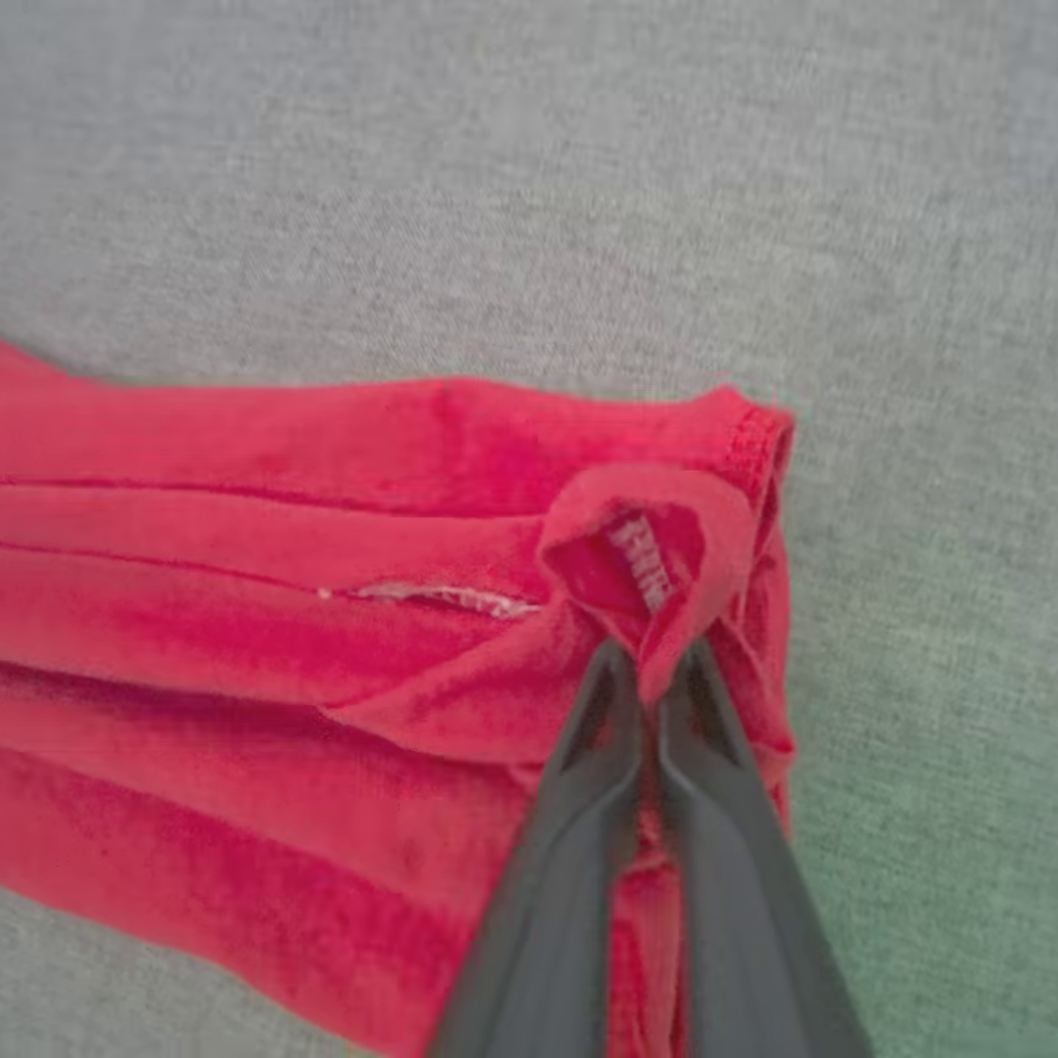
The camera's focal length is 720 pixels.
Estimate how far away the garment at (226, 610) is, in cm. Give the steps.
True size: about 10.4 cm
Edges: (180, 948), (257, 390)
Size in the image = sqrt((257 - 180)^2 + (948 - 390)^2) = 563 px
Distance = focal length * true size / size in the image = 720 * 10.4 / 563 = 13.3 cm
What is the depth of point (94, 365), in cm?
15.4
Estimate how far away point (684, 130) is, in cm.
15.5
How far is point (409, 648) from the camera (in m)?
0.124
